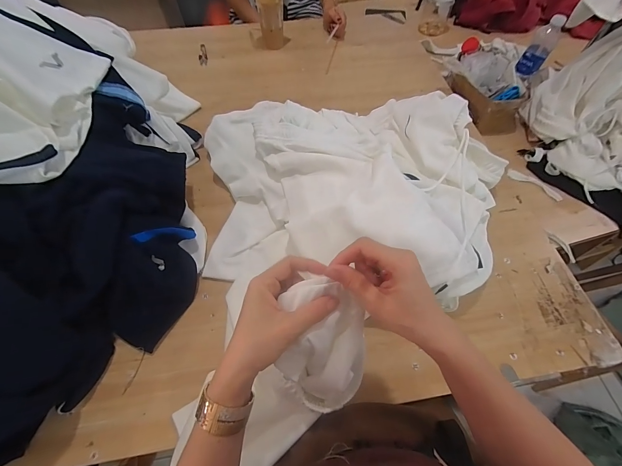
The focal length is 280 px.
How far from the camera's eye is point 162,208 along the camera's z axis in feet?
1.627

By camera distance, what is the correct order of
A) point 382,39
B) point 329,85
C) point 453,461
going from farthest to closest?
point 382,39, point 329,85, point 453,461

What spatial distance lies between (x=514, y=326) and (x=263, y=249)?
18.81 inches

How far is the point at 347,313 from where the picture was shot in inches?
11.69

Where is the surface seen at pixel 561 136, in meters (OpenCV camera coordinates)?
(0.613, -0.236, 0.694)

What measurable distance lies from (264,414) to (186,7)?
2.230 metres

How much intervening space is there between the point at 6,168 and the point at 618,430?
1.899 metres

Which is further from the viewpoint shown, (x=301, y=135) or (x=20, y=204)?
(x=301, y=135)

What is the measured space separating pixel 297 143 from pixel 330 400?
44.8cm

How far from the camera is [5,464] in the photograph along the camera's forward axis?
15.59 inches

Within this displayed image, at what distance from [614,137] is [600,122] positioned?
0.052 meters

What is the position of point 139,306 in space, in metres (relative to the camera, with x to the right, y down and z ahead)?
(-0.282, 0.120, 0.465)

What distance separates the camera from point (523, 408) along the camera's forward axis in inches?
10.35

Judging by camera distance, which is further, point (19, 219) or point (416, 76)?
point (416, 76)

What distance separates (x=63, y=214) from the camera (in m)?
0.423

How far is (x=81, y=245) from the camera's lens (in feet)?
1.381

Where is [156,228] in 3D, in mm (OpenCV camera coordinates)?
(-266, -8, 487)

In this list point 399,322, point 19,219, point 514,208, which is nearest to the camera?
point 399,322

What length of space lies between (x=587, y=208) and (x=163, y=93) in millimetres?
1029

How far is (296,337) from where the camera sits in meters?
0.270

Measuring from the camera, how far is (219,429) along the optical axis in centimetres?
24.9

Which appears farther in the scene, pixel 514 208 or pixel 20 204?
pixel 514 208

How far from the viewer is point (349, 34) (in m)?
0.949
